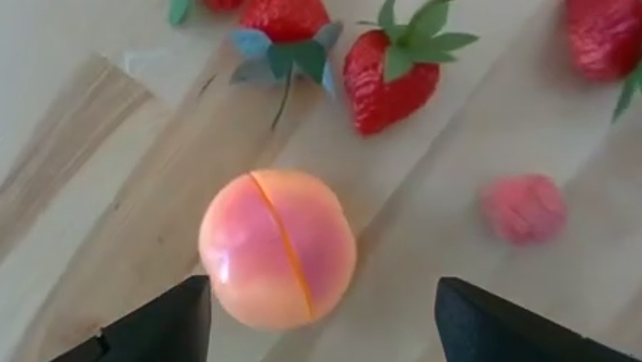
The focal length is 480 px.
So in this frame, is the pale pink berry off to the right or the left of the gripper? -> right
Would moving the gripper left take it toward the pink-orange peach? -> yes
Is it true that advancing the gripper 3 cm would make its fingertips undershoot the pale pink berry? -> yes
